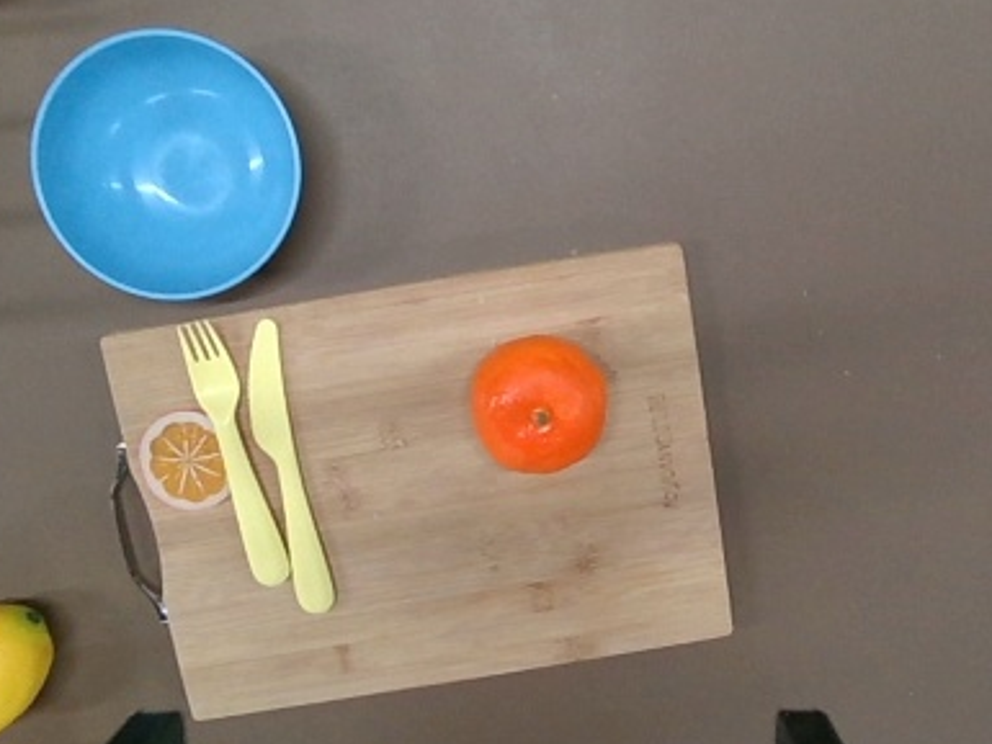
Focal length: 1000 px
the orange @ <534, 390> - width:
6.9cm
